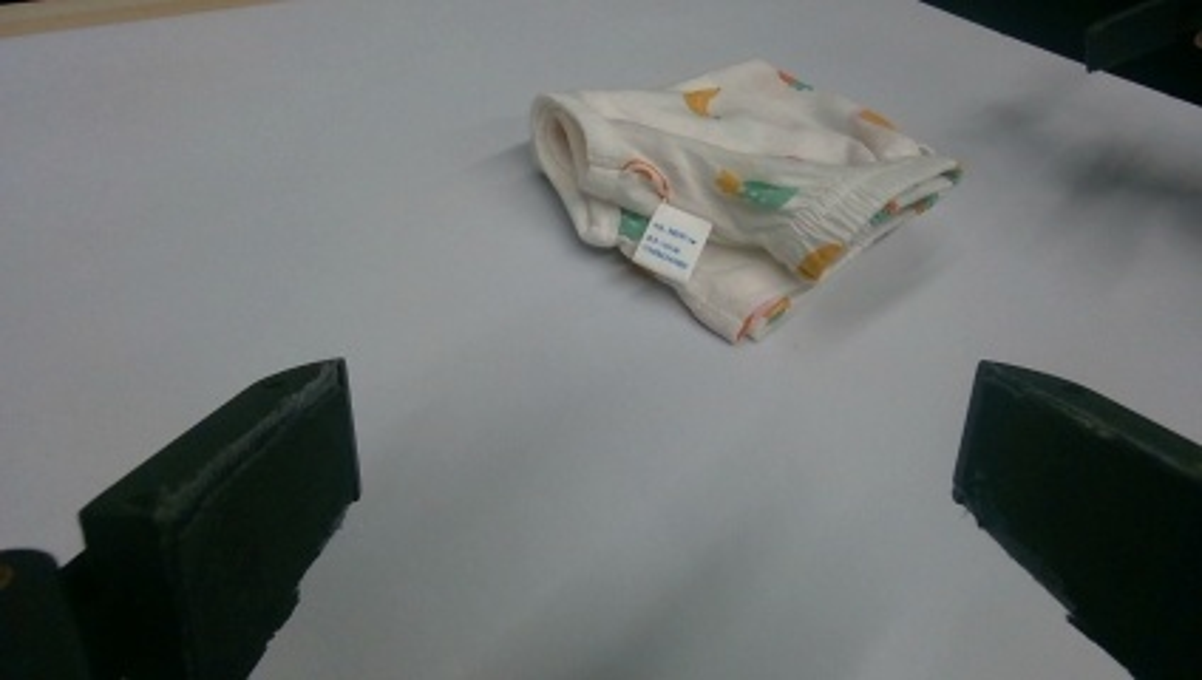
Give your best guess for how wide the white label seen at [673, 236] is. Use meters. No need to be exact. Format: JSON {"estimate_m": 0.02}
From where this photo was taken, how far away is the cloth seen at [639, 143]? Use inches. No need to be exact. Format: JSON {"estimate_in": 9}
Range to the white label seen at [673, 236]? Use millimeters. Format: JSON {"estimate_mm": 216}
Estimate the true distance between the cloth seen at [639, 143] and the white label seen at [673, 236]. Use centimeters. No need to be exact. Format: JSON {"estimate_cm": 4}
